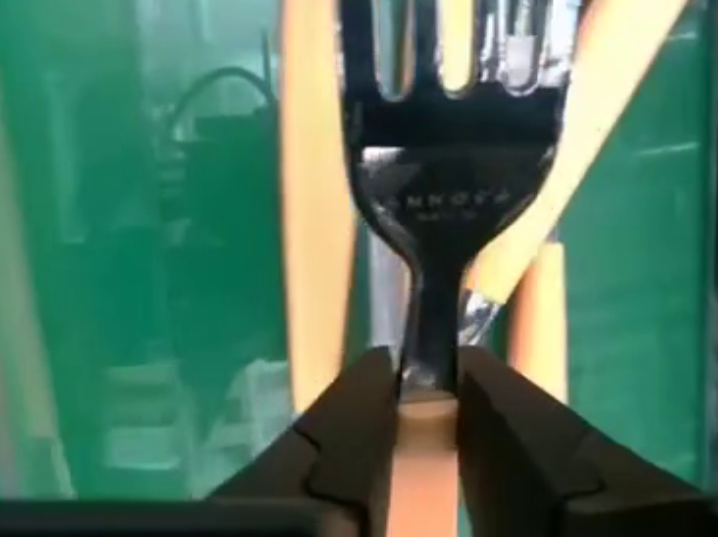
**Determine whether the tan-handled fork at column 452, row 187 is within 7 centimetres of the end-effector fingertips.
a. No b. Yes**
b

